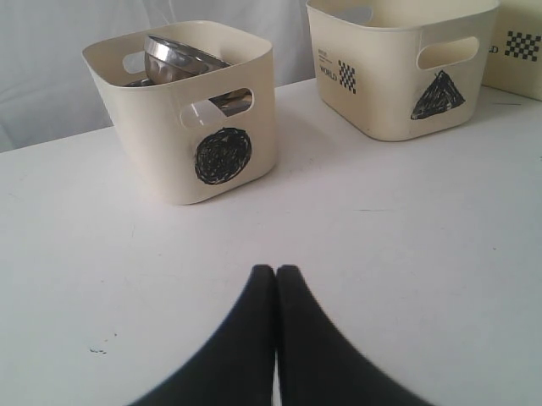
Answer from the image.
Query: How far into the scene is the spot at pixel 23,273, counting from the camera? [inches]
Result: 15.6 inches or so.
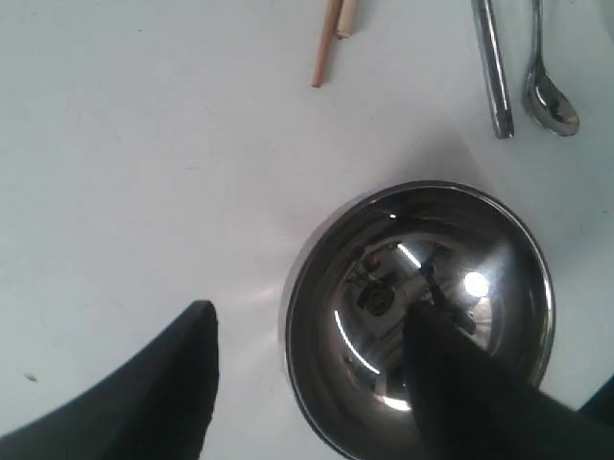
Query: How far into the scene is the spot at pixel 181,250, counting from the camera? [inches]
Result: 8.6 inches or so.
